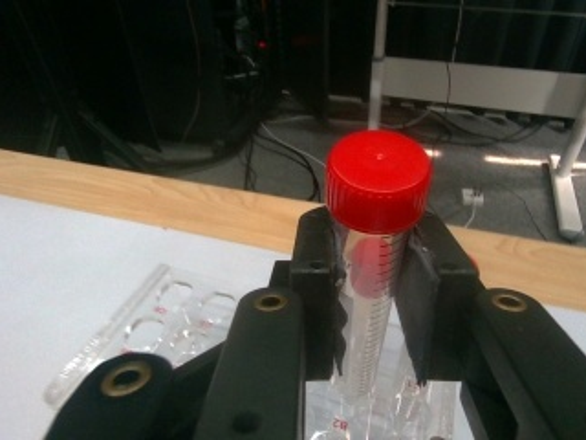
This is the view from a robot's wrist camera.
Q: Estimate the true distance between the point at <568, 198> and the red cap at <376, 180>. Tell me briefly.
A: Just about 1.56 meters.
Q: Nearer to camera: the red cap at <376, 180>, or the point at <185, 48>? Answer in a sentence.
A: I'd say the red cap at <376, 180>.
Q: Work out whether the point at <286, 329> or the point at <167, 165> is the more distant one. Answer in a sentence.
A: It's the point at <167, 165>.
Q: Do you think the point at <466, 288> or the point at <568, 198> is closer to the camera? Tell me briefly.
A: the point at <466, 288>
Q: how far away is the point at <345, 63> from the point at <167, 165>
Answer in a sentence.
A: It's about 1.05 meters.
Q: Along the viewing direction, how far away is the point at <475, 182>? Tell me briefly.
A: Approximately 1.46 meters.
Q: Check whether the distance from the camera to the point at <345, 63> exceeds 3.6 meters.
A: no
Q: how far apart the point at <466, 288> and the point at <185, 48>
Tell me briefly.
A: Straight line: 1.43 meters.
